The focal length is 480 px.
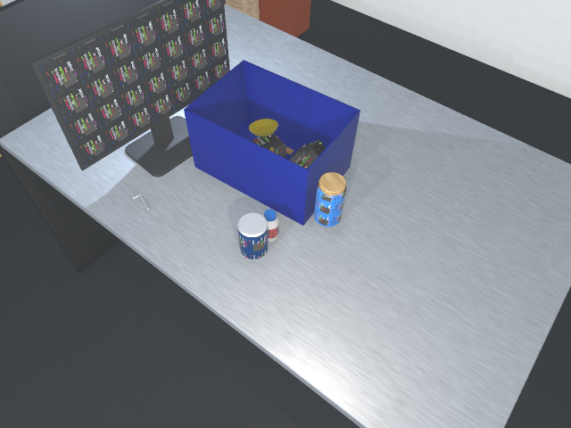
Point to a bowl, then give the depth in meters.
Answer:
(263, 127), 1.425 meters

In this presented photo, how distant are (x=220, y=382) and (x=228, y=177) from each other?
2.942ft

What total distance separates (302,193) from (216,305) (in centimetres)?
34.6

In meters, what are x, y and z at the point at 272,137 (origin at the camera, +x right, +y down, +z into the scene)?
(-0.038, -0.223, 1.395)

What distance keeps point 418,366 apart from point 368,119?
814mm

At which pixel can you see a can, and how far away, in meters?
(252, 235), 1.138 meters

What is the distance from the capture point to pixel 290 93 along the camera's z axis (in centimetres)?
134.7

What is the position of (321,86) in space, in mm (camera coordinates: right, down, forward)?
(125, -443, 1650)

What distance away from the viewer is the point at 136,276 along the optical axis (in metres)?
2.098

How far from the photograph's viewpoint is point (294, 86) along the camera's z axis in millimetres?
1321

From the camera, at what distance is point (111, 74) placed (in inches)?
45.43

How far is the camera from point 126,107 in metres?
1.247

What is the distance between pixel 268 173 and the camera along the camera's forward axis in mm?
1217

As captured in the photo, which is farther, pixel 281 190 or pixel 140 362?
pixel 140 362

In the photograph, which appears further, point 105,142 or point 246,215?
point 105,142

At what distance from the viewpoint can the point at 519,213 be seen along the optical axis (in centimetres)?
133.1

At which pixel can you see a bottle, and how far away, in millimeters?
(272, 225), 1205 millimeters

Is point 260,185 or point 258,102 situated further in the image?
point 258,102

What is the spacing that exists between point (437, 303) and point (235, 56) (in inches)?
44.40

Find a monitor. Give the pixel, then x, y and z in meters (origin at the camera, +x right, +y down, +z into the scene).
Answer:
[136, 82], at (-0.382, -0.338, 1.227)

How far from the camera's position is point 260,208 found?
1325mm
